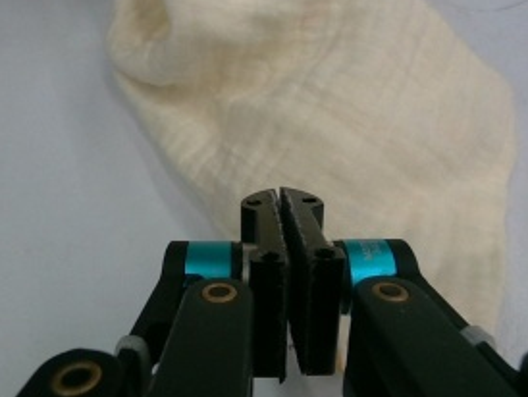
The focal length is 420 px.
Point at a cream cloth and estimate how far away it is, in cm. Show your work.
Pixel: (307, 85)
Opposite edges: (111, 34), (507, 176)
Span in pixels = sqrt((507 - 111)**2 + (176 - 34)**2) = 421 px
Physical span ~ 16.8 cm
Distance = focal length * physical span / span in pixels = 420 * 16.8 / 421 = 16.8 cm
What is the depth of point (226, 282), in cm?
7.2
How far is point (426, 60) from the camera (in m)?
0.176
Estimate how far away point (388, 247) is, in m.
0.082
